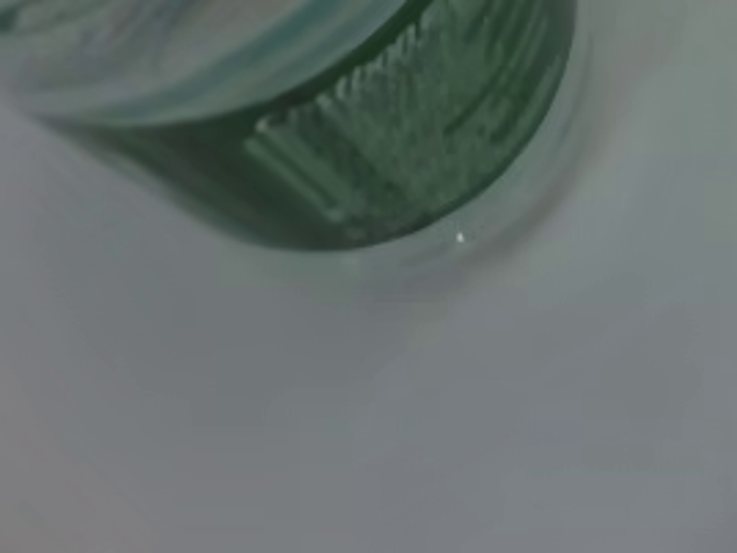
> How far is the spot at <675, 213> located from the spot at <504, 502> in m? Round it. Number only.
0.04
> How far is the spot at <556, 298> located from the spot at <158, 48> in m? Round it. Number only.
0.10
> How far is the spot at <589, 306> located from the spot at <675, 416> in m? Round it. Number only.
0.02
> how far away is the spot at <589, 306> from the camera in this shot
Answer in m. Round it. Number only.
0.21
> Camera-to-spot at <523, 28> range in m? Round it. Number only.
0.17
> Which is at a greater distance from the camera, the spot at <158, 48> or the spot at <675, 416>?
spot at <675, 416>
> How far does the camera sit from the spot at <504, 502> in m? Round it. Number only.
0.21
